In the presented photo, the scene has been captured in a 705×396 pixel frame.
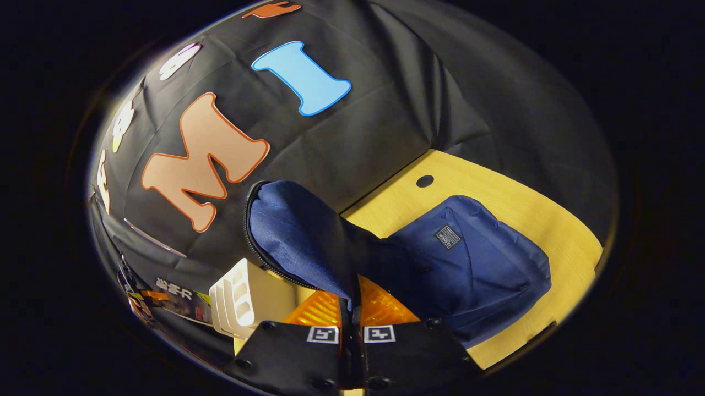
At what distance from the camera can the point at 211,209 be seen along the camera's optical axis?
14.29 inches

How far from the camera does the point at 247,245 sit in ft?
1.52

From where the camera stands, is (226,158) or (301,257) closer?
(301,257)

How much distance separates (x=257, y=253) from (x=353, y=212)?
1.430 feet

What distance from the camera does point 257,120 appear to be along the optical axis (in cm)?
33.6

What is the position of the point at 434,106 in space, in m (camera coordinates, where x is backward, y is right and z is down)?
(-0.426, 0.249, -0.334)

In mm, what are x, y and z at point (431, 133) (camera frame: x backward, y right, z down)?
(-484, 249, -248)

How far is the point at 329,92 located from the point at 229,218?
0.46 m

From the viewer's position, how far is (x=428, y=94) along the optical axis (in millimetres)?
401

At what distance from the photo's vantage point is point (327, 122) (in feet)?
1.29

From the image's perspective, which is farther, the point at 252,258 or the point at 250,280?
the point at 252,258

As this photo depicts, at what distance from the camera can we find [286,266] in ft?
0.32

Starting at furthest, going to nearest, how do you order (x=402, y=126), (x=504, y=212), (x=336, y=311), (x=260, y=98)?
1. (x=402, y=126)
2. (x=260, y=98)
3. (x=504, y=212)
4. (x=336, y=311)

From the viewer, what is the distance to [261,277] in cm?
37.9

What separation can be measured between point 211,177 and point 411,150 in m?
0.57

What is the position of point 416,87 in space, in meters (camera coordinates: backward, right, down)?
(-0.386, 0.185, -0.383)

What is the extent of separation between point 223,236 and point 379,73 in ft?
2.27

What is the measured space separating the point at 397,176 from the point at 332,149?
0.764 ft

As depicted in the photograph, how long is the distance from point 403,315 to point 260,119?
469 millimetres

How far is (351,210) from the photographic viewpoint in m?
0.53

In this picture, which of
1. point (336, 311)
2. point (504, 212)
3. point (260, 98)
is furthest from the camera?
point (260, 98)

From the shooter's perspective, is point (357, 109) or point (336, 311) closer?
point (336, 311)

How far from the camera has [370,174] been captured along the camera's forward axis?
489mm
